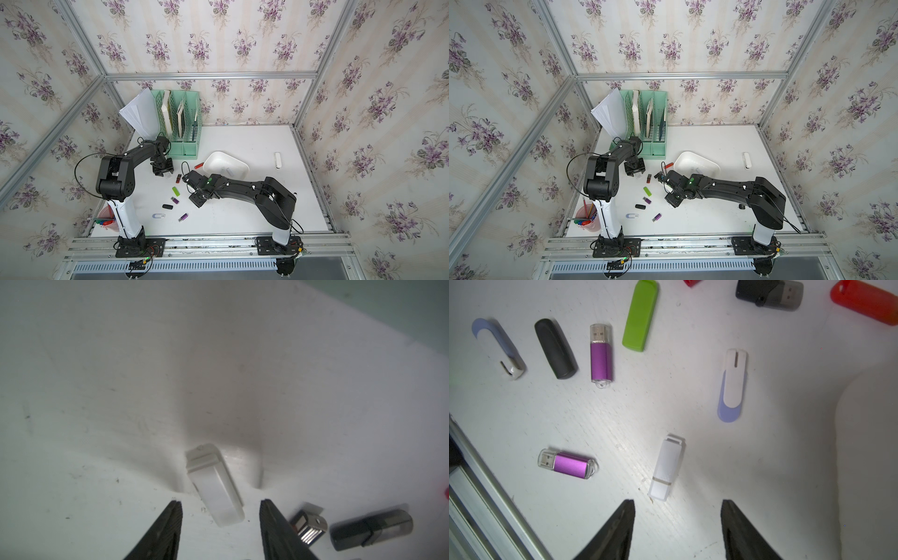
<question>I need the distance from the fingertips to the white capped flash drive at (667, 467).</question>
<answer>2.0 in.</answer>
